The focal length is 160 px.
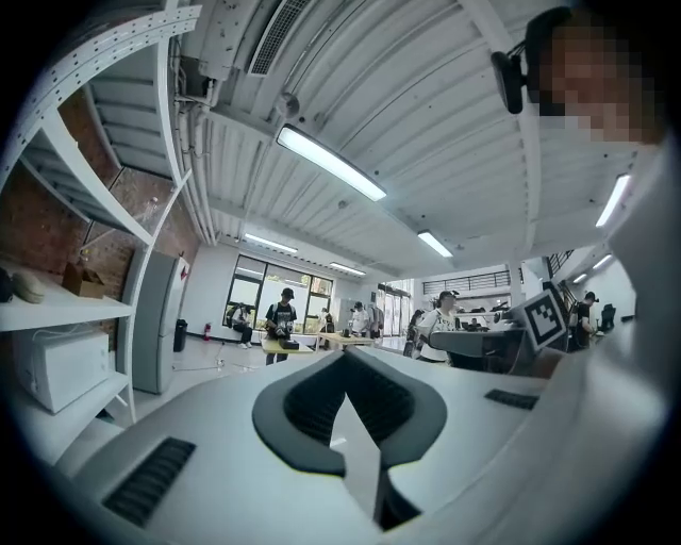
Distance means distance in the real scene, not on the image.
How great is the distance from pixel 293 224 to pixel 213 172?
1.672 meters

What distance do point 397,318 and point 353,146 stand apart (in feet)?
18.191

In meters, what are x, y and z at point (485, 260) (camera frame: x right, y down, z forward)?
(3.711, -0.295, 3.373)

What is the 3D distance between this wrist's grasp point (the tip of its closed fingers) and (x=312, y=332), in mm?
5503

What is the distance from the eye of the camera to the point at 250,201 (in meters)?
2.266

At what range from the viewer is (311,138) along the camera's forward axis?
3.402ft

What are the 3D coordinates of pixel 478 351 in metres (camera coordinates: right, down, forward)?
(0.182, 0.108, 0.165)

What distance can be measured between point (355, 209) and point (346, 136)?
1.203 m

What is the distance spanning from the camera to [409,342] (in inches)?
142.13

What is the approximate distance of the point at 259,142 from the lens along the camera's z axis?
1.400 meters

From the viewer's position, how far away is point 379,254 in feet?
13.505

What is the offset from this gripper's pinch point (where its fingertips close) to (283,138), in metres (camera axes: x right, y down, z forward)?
(-0.473, -1.103, 0.911)

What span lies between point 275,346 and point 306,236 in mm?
2339

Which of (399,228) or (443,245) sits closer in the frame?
(443,245)

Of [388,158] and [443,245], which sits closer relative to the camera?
[388,158]

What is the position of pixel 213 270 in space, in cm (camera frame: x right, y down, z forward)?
(-347.1, -1.9, 366.8)

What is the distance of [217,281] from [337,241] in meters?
3.399

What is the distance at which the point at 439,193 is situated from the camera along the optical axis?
183.7 cm

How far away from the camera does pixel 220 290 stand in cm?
374.7

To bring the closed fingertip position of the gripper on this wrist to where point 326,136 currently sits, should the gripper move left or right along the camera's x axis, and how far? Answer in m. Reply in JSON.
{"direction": "left", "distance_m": 0.173}

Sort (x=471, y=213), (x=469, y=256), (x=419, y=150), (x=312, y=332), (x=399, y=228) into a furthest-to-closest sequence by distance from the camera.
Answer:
(x=312, y=332)
(x=469, y=256)
(x=399, y=228)
(x=471, y=213)
(x=419, y=150)

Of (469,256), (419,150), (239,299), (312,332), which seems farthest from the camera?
(312,332)

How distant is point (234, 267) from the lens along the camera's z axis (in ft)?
13.410

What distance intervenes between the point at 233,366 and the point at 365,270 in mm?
3985

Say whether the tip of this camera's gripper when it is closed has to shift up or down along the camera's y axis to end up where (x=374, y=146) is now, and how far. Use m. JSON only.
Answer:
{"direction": "up", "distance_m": 1.342}

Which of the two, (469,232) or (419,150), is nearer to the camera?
(419,150)

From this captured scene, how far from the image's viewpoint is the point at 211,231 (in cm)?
282.3
